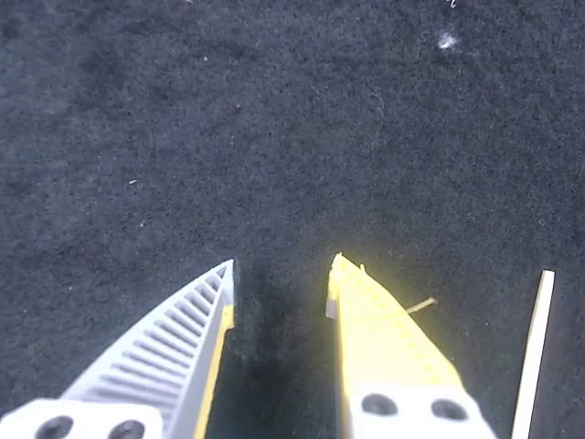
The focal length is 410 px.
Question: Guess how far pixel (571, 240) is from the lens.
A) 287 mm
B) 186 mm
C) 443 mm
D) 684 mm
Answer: B

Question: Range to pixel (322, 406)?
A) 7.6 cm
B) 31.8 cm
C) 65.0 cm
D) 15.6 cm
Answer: D

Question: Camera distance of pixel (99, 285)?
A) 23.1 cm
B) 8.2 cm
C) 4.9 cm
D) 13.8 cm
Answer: D

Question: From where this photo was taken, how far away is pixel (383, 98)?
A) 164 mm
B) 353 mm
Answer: A

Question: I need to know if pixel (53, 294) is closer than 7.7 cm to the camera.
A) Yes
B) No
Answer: B

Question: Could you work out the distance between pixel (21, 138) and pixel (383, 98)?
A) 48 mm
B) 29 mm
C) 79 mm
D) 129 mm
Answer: D

